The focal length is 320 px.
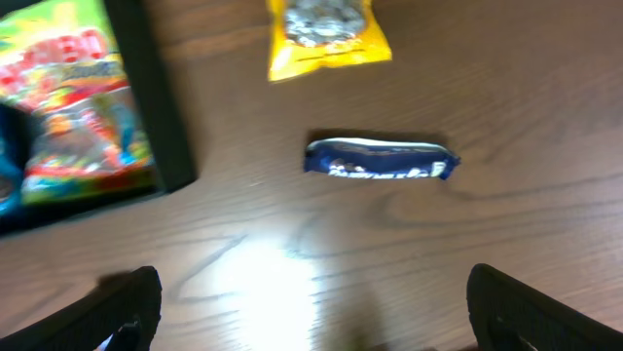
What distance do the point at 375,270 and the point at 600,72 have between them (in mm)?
306

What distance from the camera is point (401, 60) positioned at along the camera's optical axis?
1.022ft

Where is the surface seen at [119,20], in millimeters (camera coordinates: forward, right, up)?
(245, -148, 120)

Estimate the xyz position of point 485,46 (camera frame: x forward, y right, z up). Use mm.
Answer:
(312, 176, 127)

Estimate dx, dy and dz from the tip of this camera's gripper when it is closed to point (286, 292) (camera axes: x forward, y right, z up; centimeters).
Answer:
(24.6, -2.4, -9.2)

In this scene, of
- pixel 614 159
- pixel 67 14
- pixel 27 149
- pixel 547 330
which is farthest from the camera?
pixel 614 159

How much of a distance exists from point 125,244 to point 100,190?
6.8 cm

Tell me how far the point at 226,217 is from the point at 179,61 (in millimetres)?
161

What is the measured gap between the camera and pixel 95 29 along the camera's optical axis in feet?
0.816

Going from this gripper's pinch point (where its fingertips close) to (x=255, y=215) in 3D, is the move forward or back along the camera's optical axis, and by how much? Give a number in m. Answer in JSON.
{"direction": "forward", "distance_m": 0.233}

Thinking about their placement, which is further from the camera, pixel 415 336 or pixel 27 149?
pixel 415 336

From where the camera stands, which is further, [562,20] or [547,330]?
[562,20]

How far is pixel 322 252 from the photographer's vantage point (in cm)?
33.6

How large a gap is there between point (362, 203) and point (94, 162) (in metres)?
0.254

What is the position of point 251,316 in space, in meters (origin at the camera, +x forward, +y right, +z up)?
(0.343, -0.062, -0.155)

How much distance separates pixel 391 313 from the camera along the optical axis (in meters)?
0.348

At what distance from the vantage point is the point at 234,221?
0.328m

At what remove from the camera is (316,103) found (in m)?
0.315

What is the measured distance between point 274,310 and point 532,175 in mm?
312

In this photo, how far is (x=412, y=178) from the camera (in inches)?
12.90

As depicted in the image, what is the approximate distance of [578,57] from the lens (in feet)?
1.036

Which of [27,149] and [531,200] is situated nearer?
[27,149]

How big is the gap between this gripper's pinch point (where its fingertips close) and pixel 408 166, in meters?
0.230

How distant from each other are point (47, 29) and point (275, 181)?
224mm

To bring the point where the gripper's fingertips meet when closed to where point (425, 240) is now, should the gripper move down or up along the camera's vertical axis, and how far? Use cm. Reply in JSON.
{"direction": "down", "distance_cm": 3.6}

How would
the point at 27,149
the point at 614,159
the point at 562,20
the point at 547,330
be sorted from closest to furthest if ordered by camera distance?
the point at 547,330 → the point at 27,149 → the point at 562,20 → the point at 614,159

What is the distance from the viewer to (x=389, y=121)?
319mm
